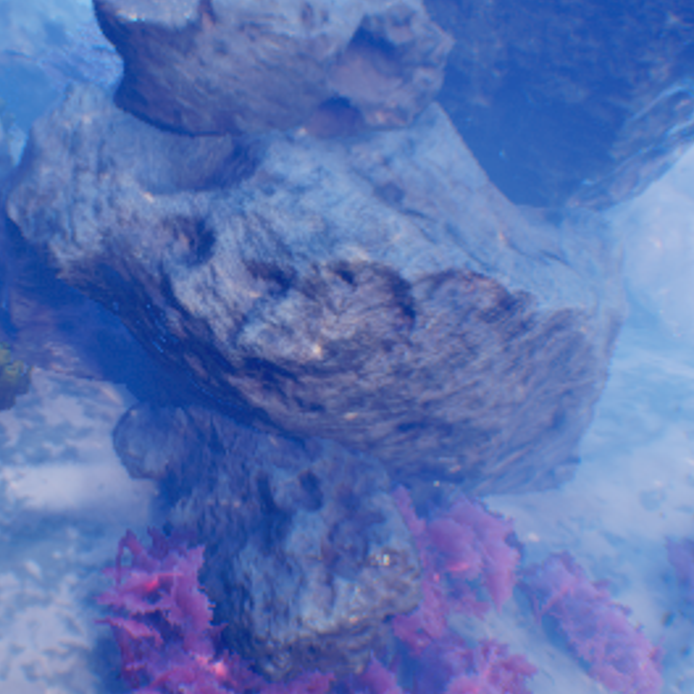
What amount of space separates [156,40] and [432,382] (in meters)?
3.71

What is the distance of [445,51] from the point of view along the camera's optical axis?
32.5ft

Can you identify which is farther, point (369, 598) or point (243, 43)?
point (243, 43)

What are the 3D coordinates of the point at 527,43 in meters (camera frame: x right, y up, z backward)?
(1.92, 3.39, -9.65)

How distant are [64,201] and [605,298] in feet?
21.0

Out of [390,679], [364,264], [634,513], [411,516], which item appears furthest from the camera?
[634,513]

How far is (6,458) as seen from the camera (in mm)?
7233

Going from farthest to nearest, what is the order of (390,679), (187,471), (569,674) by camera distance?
1. (569,674)
2. (187,471)
3. (390,679)

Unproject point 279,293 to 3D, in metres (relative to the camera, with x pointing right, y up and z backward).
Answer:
(-0.56, 0.43, -6.58)

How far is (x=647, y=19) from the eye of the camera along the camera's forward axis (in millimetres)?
8871

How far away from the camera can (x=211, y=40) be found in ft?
23.3

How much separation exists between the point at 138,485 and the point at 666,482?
8578 mm

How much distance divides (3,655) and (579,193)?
8.77 meters

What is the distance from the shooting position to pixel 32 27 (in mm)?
13136

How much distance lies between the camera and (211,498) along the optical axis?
7379 mm

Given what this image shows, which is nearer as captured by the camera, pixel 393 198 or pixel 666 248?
pixel 393 198

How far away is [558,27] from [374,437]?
4959 mm

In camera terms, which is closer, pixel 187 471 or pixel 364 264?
pixel 364 264

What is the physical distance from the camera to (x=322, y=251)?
6.63m

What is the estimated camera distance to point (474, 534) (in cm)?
966

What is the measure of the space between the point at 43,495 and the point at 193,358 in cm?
183

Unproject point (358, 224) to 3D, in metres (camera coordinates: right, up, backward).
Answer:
(0.05, 1.00, -6.88)

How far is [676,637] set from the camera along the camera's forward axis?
36.4 ft
